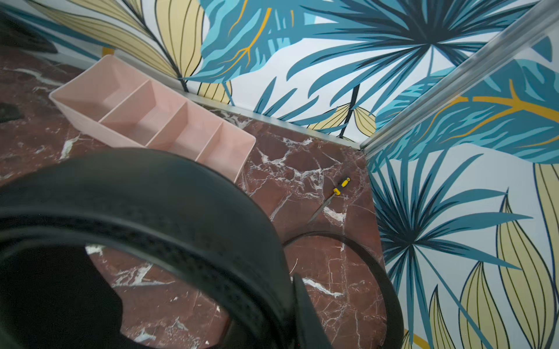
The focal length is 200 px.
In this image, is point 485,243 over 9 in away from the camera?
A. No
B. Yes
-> B. Yes
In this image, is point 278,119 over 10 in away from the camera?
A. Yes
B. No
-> A. Yes
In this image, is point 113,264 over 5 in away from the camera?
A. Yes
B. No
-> A. Yes
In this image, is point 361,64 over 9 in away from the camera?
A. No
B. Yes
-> B. Yes
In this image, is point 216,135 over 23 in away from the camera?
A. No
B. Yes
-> A. No
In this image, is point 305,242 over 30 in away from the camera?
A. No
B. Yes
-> A. No
